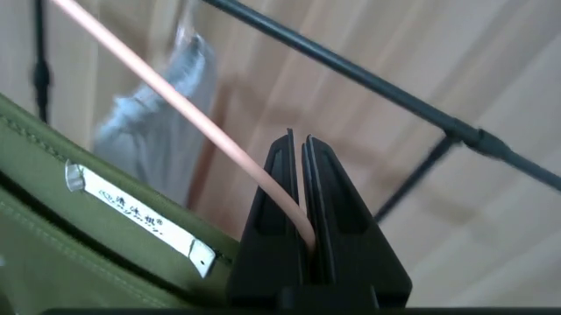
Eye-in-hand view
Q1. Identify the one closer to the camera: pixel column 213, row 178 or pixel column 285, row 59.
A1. pixel column 285, row 59

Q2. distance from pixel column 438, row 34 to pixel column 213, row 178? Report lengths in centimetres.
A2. 65.6 centimeters

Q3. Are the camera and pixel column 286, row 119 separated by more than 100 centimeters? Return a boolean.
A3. false

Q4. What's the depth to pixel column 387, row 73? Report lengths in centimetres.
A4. 59.9 centimeters

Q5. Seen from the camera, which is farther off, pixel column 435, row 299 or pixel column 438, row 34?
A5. pixel column 435, row 299

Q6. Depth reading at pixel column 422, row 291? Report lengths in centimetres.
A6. 100.0 centimeters

